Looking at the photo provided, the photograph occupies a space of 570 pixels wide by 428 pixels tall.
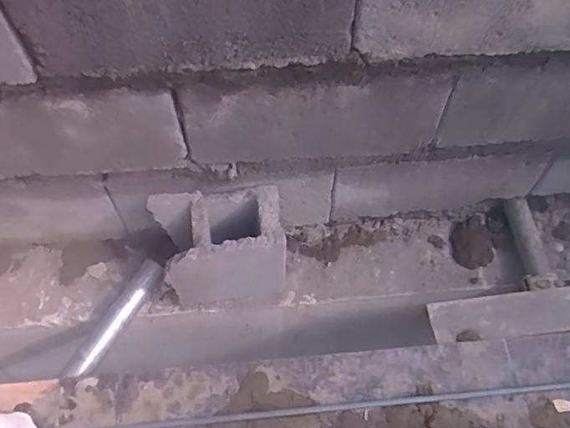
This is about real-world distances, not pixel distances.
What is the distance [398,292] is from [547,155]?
340 mm

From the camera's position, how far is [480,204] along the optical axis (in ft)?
3.250

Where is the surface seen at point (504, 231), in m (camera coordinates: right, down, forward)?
(0.421, 0.034, 0.982)

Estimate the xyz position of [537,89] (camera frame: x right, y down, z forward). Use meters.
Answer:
(0.358, -0.177, 0.726)

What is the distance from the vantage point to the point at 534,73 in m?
0.698

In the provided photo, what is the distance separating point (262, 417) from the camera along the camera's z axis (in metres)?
0.731

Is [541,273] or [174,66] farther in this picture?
[541,273]

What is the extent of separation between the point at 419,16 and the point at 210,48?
252 mm

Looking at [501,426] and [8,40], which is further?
[501,426]

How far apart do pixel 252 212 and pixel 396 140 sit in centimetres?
25.9

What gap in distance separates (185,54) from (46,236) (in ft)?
1.583

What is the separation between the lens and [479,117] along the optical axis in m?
0.770

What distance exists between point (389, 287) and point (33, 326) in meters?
0.633

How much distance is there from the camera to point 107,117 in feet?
2.293

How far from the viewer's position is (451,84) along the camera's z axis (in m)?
0.707

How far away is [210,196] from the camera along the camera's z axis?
848mm

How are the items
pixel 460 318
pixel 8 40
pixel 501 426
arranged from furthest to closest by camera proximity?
pixel 460 318, pixel 501 426, pixel 8 40

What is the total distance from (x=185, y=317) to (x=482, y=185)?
584 mm

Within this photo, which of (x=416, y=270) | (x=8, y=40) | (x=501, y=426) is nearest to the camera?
(x=8, y=40)

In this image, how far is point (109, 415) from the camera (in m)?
0.739

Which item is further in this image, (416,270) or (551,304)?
(416,270)

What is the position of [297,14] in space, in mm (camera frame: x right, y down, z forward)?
(14, -229, 588)

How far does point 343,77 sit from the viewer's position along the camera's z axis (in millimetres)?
672
